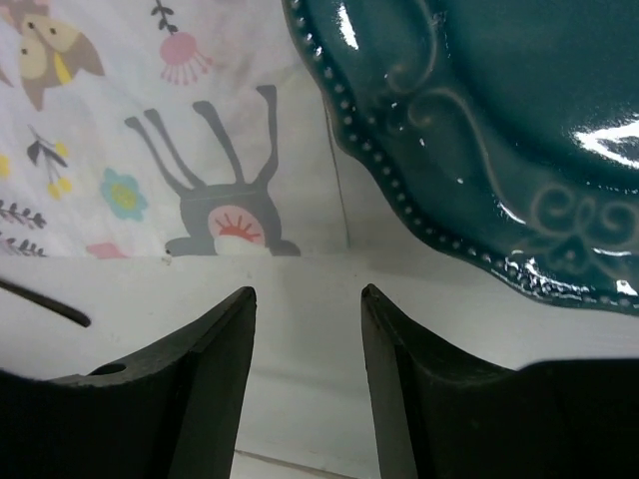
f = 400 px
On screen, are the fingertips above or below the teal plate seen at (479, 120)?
below
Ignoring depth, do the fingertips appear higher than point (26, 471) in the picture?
yes
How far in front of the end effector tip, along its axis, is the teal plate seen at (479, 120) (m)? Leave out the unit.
0.019
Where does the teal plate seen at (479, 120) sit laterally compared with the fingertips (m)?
right by 0.051
